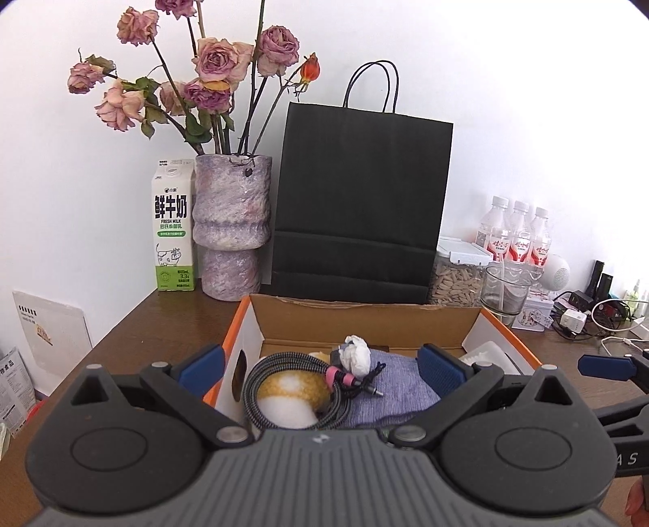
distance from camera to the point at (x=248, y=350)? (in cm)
About 32.1 cm from the camera.
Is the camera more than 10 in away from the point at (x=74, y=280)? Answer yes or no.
yes
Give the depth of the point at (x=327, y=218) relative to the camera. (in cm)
The point at (x=327, y=218) sits about 45.1 cm away.
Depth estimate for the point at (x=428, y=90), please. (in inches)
The camera is 18.5 in from the point at (x=428, y=90).
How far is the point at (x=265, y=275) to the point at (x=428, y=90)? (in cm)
That's roughly 46.2 cm.
